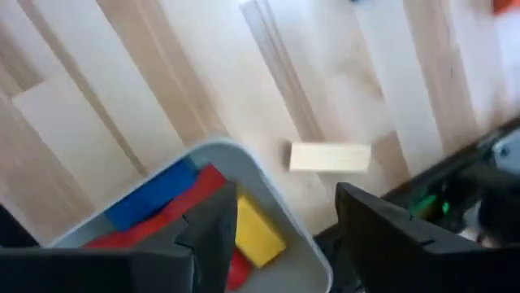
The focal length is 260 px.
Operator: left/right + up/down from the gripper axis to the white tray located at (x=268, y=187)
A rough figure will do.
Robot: Left 1 centimetre, down 6 centimetres.
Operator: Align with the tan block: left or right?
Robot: Right.
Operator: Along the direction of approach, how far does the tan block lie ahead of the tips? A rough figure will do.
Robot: 12 centimetres.
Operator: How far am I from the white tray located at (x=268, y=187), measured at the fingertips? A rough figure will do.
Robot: 13 centimetres.
